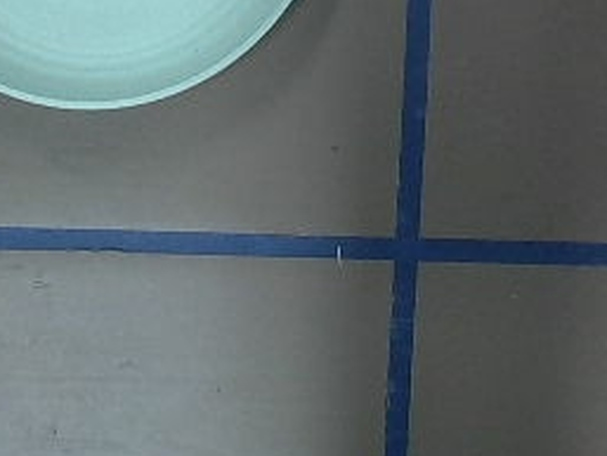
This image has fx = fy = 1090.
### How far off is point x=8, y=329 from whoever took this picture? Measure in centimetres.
It's roughly 47.5 cm from the lens.

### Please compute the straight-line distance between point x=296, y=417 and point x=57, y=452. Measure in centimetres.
roughly 10.9 cm

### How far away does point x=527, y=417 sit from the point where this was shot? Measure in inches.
Roughly 19.2 in from the viewpoint.

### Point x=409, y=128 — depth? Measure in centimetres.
47.7 cm or so.

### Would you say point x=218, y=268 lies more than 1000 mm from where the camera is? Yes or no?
No

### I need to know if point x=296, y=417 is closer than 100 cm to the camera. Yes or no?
Yes

